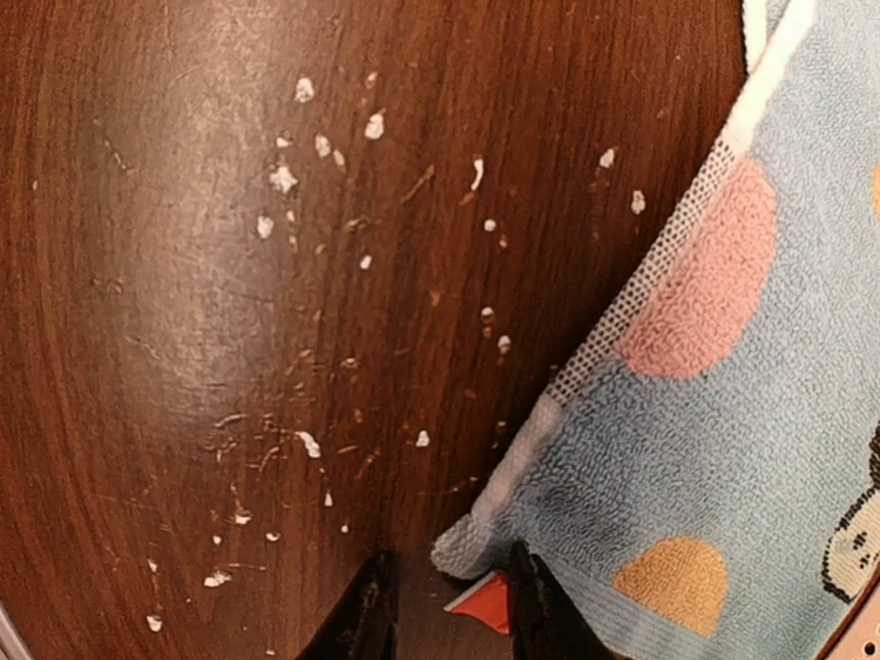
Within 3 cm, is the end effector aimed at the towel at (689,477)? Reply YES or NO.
NO

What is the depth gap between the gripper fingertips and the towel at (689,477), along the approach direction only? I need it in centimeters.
1.3 cm ahead.

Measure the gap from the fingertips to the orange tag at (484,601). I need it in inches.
Looks like 0.5 in.

